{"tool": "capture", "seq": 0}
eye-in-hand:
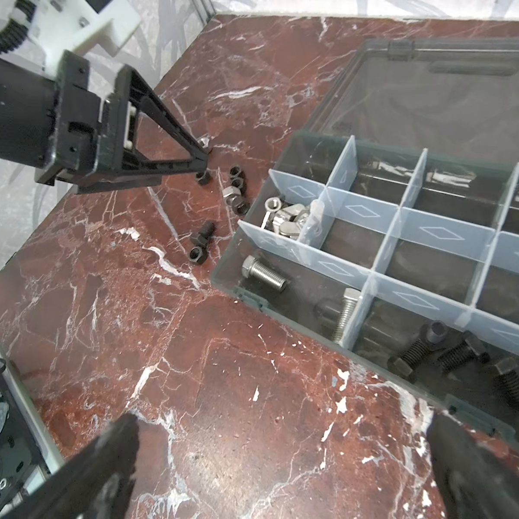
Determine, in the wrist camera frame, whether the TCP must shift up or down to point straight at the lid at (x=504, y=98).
Up in the wrist-cam view.
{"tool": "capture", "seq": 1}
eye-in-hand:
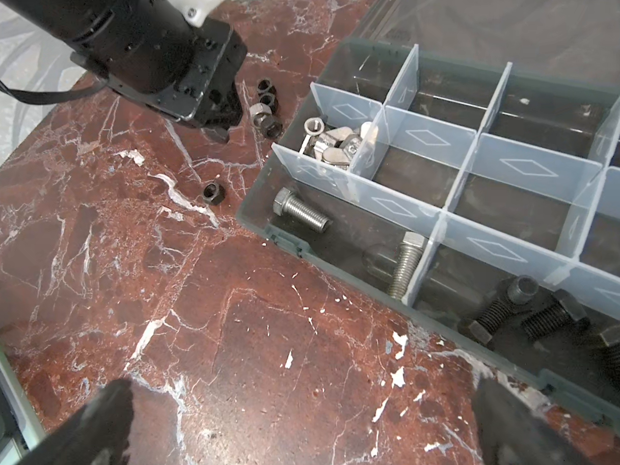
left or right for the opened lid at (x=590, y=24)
Right, that's it.
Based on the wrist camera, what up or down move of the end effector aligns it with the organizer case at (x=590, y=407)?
3.1 inches down in the wrist view.
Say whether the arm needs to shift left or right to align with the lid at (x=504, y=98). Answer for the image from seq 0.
Hmm, right.
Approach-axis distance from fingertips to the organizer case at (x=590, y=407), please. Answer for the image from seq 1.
Around 1.9 inches forward.
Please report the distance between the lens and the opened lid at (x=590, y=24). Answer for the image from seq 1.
Its depth is about 12.3 inches.
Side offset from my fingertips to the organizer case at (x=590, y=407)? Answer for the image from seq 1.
5.9 inches right, more or less.
